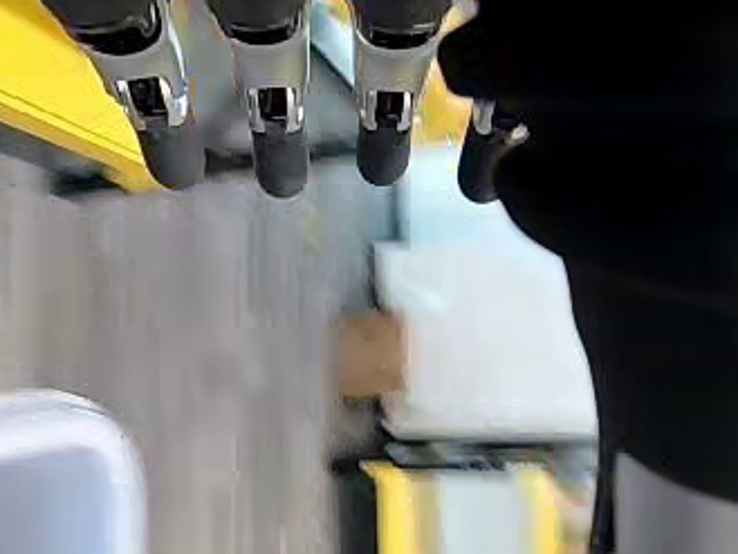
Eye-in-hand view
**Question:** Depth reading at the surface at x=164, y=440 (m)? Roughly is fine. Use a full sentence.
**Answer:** The distance from the camera to the surface at x=164, y=440 is 1.00 metres.

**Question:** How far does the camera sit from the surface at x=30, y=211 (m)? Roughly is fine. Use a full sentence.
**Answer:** The camera sees the surface at x=30, y=211 at a depth of 0.80 metres.

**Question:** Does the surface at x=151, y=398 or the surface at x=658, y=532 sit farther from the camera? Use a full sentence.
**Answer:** Checking the surface at x=151, y=398 against the surface at x=658, y=532, the farther from the camera turns out to be the surface at x=151, y=398.

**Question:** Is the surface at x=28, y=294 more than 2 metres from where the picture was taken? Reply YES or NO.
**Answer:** NO

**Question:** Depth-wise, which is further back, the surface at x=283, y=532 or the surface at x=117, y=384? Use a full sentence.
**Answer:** Between the surface at x=283, y=532 and the surface at x=117, y=384, the object deeper in the scene is the surface at x=283, y=532.

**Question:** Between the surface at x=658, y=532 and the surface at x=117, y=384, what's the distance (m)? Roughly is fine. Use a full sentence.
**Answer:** The direct distance between the surface at x=658, y=532 and the surface at x=117, y=384 works out to 0.93 metres.

